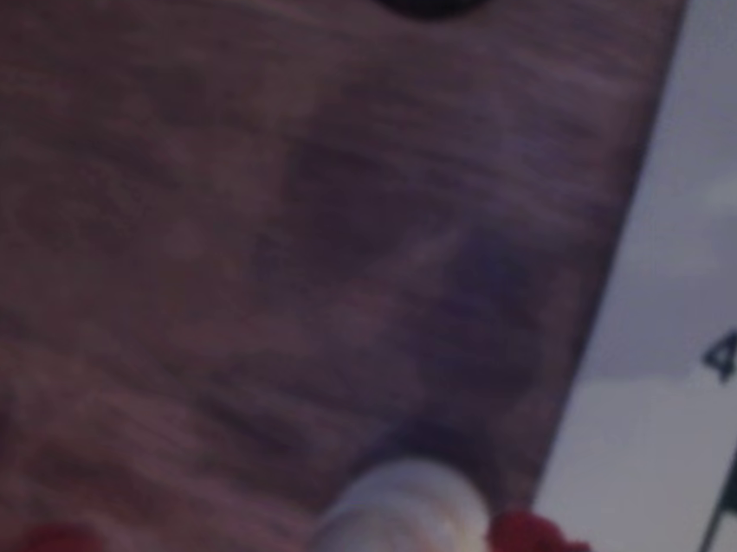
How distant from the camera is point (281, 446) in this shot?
13.7 centimetres

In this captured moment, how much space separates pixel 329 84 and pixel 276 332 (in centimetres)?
3.4

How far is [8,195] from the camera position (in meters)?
0.150

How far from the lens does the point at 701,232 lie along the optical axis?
12.8 cm

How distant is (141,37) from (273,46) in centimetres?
2.0

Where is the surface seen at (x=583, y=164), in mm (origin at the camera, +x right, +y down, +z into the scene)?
(27, -14, 133)

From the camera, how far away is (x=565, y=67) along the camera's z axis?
0.134 meters

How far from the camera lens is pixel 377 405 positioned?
135 mm

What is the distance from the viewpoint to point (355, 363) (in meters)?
0.136

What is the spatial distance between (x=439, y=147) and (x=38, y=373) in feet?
0.211

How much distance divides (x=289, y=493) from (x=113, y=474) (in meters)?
0.025

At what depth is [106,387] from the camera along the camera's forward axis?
143 mm

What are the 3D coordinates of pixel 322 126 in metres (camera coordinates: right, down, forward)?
(-0.006, -0.020, 0.140)

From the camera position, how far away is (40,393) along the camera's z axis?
5.73 inches

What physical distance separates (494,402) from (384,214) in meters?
0.028

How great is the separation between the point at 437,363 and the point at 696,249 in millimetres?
36

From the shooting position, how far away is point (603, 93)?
5.24 inches

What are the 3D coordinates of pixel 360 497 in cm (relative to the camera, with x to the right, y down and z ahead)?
(-0.1, 2.5, 11.9)
